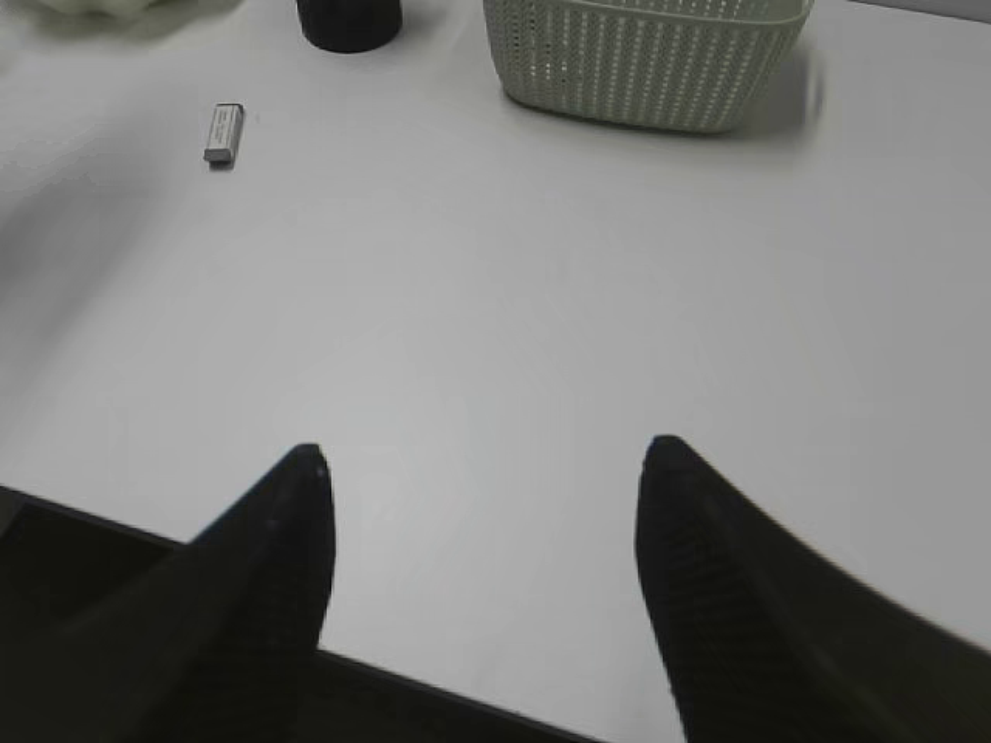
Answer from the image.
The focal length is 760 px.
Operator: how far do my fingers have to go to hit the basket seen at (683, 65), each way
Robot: 12.4 centimeters to the right / 3.5 centimeters up / 39.0 centimeters forward.
